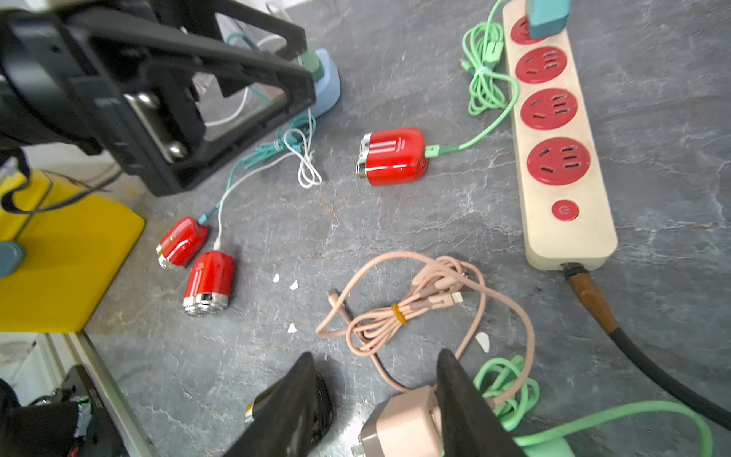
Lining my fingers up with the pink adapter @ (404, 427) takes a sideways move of 1.9cm to the right.
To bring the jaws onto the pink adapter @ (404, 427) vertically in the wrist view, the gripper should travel 8.2cm down.
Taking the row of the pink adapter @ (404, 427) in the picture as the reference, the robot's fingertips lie above it.
